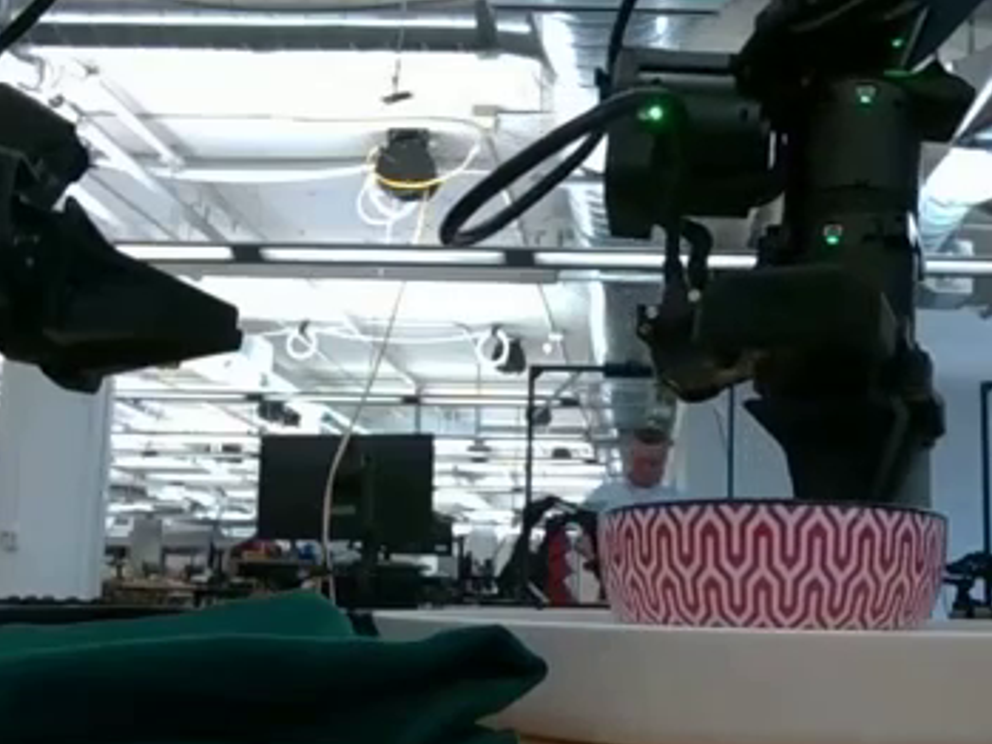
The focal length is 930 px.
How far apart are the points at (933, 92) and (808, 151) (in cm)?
5.8
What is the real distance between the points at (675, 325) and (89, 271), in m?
0.260
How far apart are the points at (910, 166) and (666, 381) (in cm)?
13.1
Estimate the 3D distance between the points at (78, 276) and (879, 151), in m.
0.344
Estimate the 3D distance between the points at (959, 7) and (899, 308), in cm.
14.3
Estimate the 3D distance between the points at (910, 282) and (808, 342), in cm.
10.2
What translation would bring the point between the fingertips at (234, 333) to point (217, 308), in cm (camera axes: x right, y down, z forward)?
0.2, -0.8, -2.3
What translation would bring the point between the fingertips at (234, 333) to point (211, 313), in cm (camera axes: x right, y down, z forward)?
0.0, -0.5, -2.5
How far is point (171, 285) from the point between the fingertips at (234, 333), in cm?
4.0
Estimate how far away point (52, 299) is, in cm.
38.2
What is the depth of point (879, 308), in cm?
29.0
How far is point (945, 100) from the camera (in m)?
0.379
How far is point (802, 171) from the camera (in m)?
0.375
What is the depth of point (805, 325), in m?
0.294
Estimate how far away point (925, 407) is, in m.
0.421
